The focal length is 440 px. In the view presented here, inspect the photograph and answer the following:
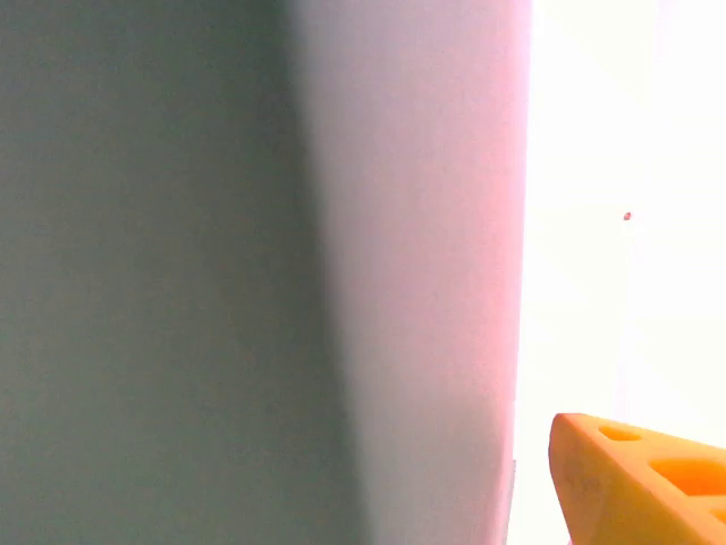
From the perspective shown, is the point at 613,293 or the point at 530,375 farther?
the point at 613,293

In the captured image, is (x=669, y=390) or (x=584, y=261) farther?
(x=669, y=390)

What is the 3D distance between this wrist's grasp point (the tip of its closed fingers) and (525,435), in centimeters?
22.6

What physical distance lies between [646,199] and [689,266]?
0.210ft

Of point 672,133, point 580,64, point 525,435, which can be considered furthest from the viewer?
point 672,133

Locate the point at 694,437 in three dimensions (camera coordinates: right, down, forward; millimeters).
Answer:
(313, 157, 416)

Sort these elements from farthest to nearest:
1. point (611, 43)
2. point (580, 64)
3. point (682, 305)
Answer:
1. point (682, 305)
2. point (611, 43)
3. point (580, 64)

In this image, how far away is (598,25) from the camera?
229 mm

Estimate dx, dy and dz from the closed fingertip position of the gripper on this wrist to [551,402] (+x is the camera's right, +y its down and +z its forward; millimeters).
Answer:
(131, 57, 219)

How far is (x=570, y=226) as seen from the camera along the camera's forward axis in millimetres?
263

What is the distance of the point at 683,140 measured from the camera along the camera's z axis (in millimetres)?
318

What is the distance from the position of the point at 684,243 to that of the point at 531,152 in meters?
0.235

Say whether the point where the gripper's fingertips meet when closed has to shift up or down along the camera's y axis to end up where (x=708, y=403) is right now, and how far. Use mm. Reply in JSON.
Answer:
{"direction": "down", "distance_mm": 82}

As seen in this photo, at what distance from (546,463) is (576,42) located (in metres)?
0.293

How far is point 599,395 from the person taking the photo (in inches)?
17.49

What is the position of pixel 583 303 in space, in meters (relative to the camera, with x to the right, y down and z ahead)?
(0.160, 0.023, 0.322)

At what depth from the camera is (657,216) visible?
0.353m

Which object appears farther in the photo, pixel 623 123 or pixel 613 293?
pixel 613 293

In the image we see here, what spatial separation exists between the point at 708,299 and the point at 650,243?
6.2cm

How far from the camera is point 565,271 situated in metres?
0.274

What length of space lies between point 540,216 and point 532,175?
2.7cm

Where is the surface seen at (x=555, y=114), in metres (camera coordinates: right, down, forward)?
(0.091, -0.076, 0.211)

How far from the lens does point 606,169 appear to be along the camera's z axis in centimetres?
29.5

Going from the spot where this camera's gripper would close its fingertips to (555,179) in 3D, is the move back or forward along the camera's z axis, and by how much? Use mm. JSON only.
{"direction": "forward", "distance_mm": 134}

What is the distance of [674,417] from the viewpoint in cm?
42.0

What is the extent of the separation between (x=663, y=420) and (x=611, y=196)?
25.5 cm

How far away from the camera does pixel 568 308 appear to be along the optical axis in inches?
11.66
